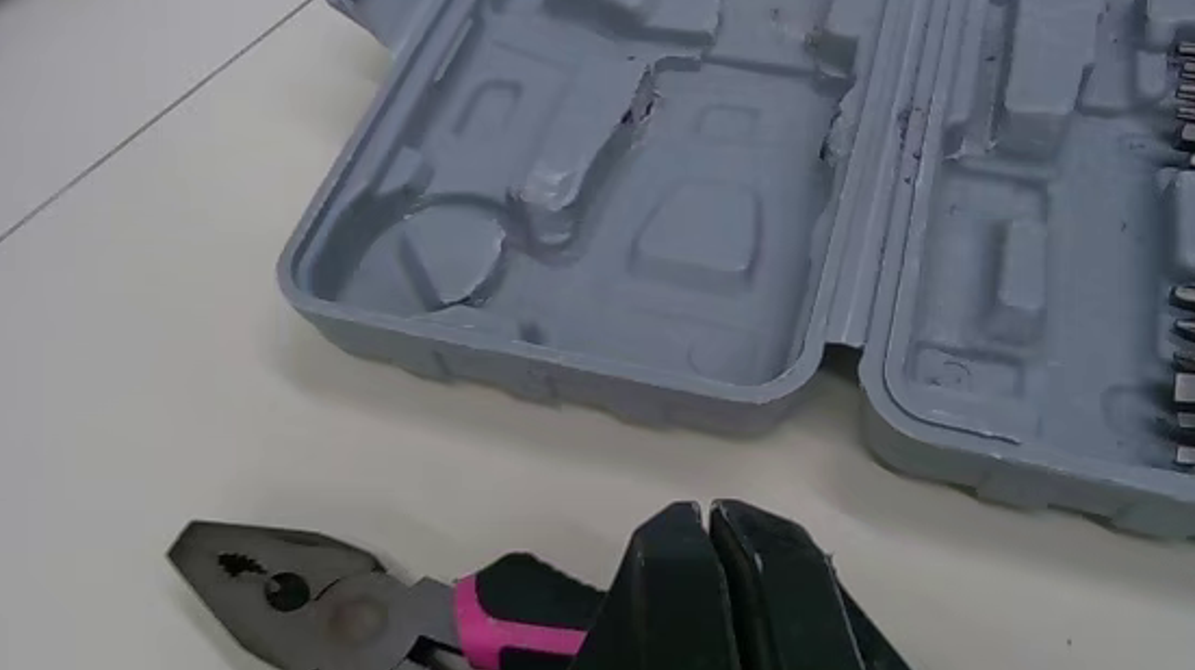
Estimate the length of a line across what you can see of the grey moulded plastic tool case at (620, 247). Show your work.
True size ≈ 19.7 cm
Edge pixels: (289, 247), (1193, 247)
Size in pixels = 1193 − 289 = 904 px
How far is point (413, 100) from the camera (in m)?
0.21
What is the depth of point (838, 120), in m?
0.20
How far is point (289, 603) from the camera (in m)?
0.16
